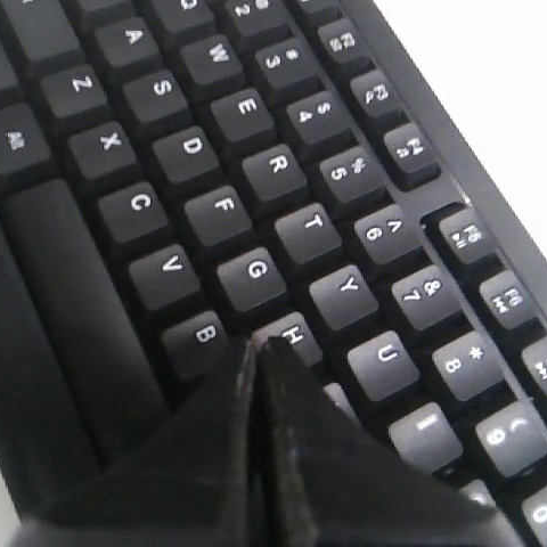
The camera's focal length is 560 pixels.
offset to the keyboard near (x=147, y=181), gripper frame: left by 28 mm / up by 39 mm / forward by 44 mm
